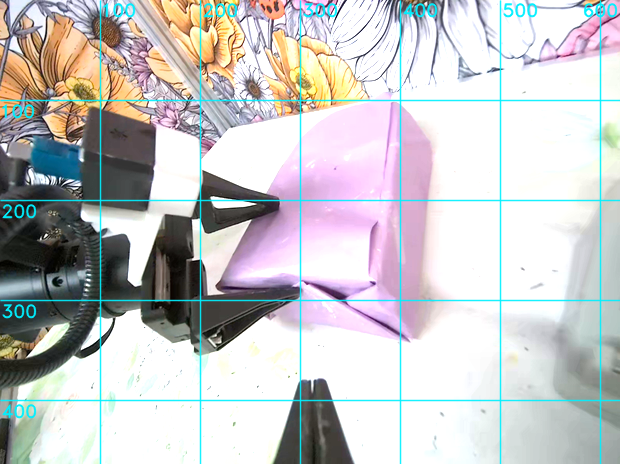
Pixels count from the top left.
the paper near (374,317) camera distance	0.179 m
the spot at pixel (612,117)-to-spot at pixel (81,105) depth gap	0.383 m
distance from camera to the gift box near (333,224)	0.183 m
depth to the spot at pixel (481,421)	0.147 m
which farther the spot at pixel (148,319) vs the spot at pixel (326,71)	The spot at pixel (326,71)
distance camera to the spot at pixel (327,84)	0.533 m
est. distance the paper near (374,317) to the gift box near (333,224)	0.067 m
